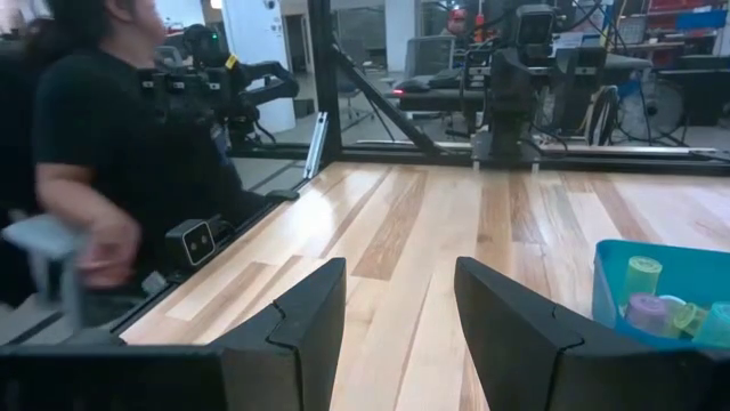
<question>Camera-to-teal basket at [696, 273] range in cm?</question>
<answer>Around 31.2 cm</answer>
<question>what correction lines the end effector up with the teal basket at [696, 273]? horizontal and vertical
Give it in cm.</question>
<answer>26.8 cm right, 10.5 cm down</answer>
